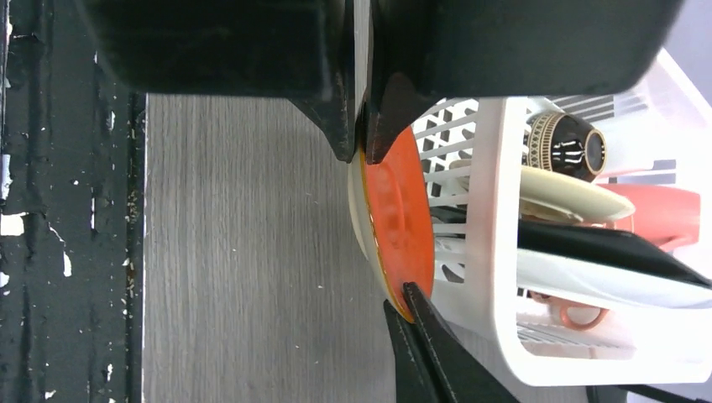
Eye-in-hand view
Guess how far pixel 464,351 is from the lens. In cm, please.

13.8

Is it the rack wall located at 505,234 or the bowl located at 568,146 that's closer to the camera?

rack wall

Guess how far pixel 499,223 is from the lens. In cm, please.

20.3

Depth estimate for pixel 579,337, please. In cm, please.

40.2

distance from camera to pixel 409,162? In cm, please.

20.0

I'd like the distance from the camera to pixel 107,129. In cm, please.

22.5

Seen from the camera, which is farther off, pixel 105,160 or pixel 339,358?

pixel 339,358

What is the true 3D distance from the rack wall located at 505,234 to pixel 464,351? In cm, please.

8.8

